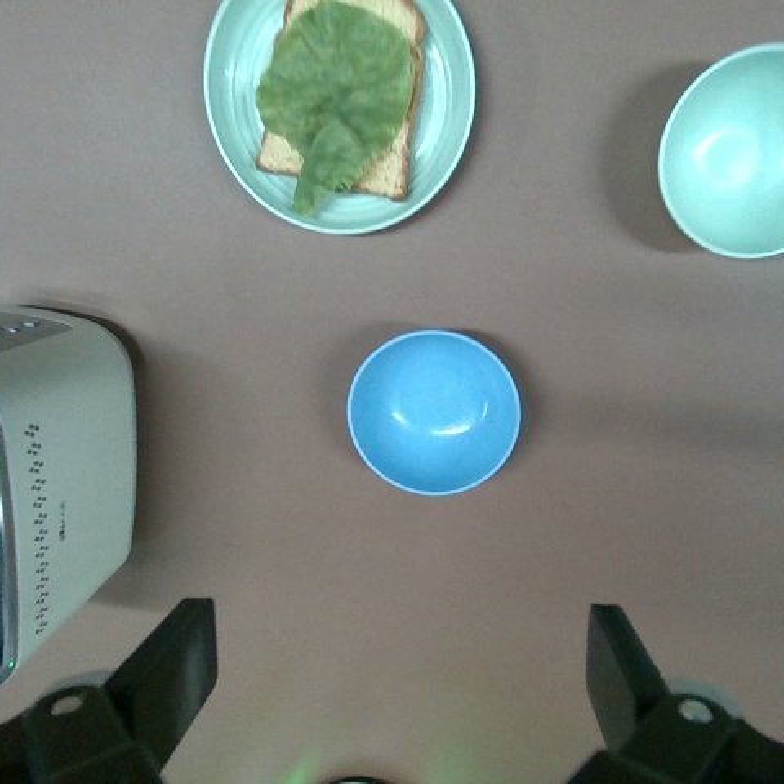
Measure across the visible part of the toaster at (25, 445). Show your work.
Physical size ≈ 26.7 cm
Edge pixels: (25, 307), (25, 659)
Size in pixels = 659 − 307 = 352 px
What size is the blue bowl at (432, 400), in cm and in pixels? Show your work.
Physical size ≈ 13.7 cm
Edge pixels: (348, 412), (520, 412)
Size in pixels = 520 − 348 = 172 px
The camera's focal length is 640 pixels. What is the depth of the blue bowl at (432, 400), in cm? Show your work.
Distance from the camera = focal length × physical size / size in pixels = 640 × 13.7 / 172 = 51.0 cm
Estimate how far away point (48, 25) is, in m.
0.478
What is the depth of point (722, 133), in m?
0.456
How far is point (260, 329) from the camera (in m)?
0.538
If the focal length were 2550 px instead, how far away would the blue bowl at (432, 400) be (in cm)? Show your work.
Distance from the camera = focal length × physical size / size in pixels = 2550 × 13.7 / 172 = 203.1 cm
